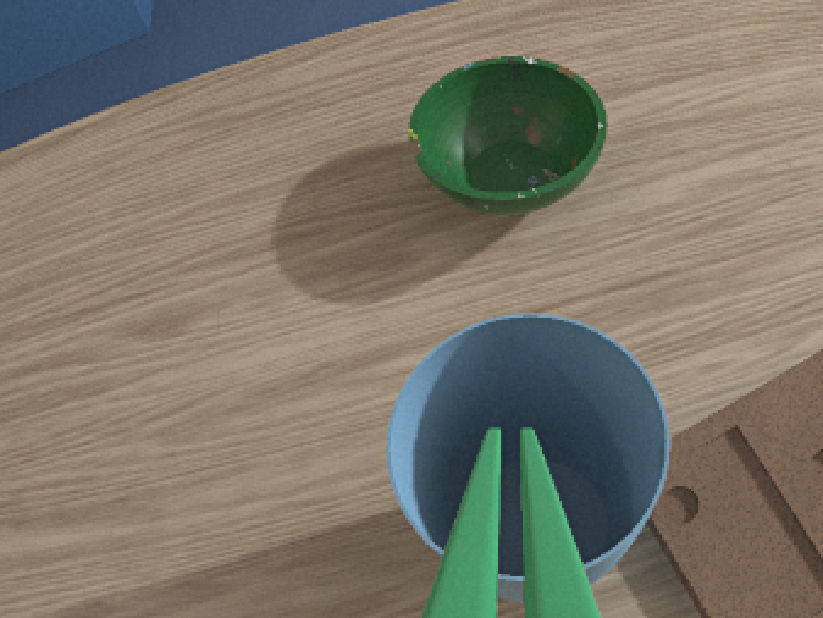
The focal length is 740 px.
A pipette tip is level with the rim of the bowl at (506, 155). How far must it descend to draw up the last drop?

Roughly 3.6 centimetres.

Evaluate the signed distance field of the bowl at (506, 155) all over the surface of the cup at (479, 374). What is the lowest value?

Roughly 9.7 centimetres.

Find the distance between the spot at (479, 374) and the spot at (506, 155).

Roughly 17.5 centimetres.

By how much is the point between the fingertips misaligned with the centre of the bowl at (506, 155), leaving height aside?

Roughly 18.3 centimetres.

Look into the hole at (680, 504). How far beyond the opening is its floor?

Roughly 0.3 centimetres.

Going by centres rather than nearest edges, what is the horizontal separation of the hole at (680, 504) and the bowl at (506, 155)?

Roughly 18.0 centimetres.

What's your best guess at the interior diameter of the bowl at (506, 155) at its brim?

Roughly 8.3 centimetres.

